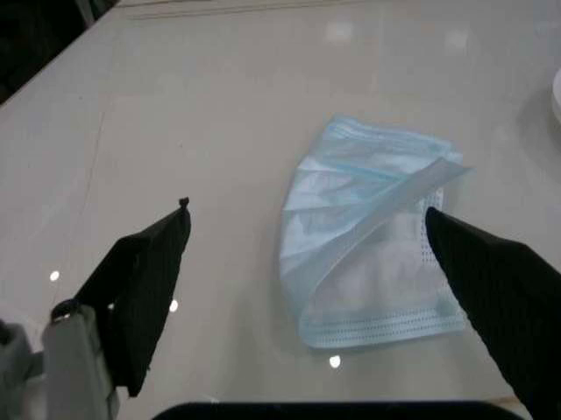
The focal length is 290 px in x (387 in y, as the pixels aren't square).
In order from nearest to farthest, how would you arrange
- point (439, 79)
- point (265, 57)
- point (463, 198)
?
1. point (463, 198)
2. point (439, 79)
3. point (265, 57)

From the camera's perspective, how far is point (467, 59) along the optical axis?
0.239m

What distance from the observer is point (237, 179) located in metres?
0.205

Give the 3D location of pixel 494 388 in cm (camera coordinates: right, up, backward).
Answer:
(9.6, -6.0, -12.4)

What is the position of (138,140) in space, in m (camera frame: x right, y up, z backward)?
(-0.120, 0.045, -0.242)

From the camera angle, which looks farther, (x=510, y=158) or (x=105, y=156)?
(x=105, y=156)

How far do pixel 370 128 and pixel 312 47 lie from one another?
0.105m

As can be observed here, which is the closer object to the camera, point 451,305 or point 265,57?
point 451,305

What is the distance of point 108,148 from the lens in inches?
9.56

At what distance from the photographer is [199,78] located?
27.7 cm

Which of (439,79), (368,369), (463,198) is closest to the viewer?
(368,369)

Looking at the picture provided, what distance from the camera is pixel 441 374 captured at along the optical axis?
12.9 cm

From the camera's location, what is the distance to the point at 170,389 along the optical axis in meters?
0.141

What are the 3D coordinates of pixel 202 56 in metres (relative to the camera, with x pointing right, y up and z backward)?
(-0.080, 0.122, -0.298)

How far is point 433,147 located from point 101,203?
0.243 meters

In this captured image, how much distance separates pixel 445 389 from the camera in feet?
0.412

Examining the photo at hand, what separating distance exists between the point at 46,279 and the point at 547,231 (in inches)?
12.02

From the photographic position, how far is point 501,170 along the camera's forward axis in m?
0.179

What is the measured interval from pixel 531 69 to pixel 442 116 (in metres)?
0.086

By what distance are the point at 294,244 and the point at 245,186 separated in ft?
0.170

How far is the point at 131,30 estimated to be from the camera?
354mm

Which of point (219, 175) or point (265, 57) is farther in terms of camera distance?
point (265, 57)

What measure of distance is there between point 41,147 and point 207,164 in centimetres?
16.7
